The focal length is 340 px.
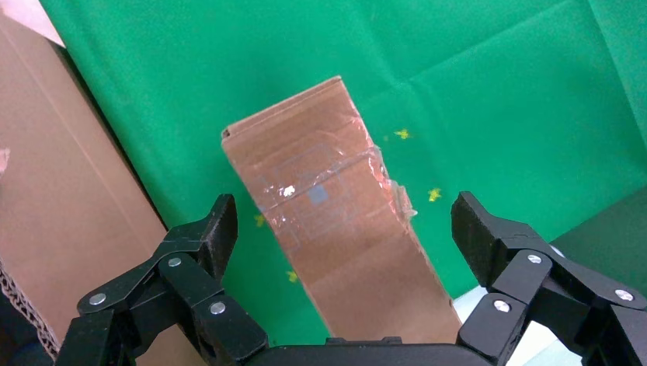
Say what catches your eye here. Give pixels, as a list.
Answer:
- cardboard box (342, 229)

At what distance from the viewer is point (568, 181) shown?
0.419 metres

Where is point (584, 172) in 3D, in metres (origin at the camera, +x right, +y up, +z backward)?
(0.328, 0.014, -0.421)

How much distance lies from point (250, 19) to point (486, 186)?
320 mm

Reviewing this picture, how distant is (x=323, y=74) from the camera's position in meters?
0.354

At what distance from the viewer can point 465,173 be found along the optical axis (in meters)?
0.392

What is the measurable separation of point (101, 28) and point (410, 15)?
30.9 centimetres

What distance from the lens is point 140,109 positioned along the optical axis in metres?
0.328

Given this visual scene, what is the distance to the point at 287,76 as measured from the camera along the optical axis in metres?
0.349

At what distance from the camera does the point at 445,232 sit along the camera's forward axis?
1.306ft

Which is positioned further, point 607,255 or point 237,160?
point 607,255

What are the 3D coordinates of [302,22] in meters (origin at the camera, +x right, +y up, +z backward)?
(-0.021, 0.164, -0.346)

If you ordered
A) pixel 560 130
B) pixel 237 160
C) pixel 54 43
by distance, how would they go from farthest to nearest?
pixel 560 130 → pixel 54 43 → pixel 237 160

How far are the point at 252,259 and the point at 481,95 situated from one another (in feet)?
1.039

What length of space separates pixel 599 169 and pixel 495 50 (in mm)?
206

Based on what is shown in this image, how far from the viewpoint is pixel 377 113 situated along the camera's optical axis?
36.8cm

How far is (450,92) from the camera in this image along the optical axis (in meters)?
0.380

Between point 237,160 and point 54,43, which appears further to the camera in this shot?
point 54,43
